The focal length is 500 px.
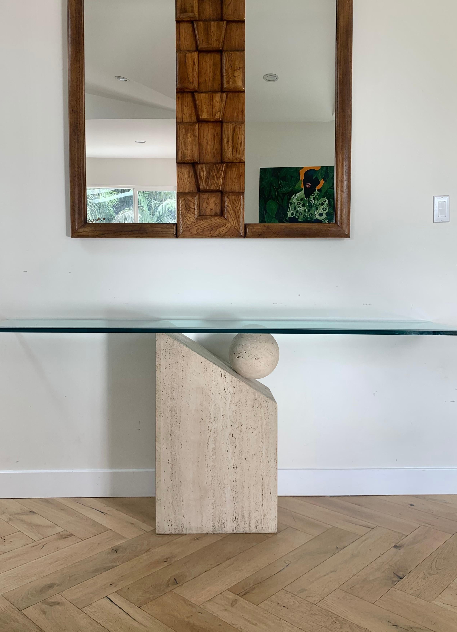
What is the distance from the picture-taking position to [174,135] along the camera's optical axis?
1.88 m

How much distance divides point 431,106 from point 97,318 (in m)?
1.53

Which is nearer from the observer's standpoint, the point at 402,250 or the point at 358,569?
the point at 358,569

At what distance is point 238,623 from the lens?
126 centimetres

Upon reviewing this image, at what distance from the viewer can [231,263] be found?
1954 mm

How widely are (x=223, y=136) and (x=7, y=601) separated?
1638 mm

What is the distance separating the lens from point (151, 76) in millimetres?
1862

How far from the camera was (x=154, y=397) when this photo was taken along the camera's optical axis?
199 cm

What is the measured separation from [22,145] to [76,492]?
1.37m

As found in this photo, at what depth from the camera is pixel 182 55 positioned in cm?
185

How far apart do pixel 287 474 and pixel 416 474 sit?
0.52 metres

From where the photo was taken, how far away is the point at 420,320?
1986mm

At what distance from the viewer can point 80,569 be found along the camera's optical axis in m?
1.49

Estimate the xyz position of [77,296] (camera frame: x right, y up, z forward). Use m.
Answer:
(-0.59, 0.08, 1.96)

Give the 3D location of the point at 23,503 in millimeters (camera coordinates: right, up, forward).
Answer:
(-789, -722, 1922)

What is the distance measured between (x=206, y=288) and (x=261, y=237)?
0.96ft

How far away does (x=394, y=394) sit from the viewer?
2010 millimetres

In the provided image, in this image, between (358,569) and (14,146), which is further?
(14,146)

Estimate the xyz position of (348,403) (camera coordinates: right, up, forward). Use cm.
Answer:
(48, -35, 201)

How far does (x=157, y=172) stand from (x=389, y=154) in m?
0.90
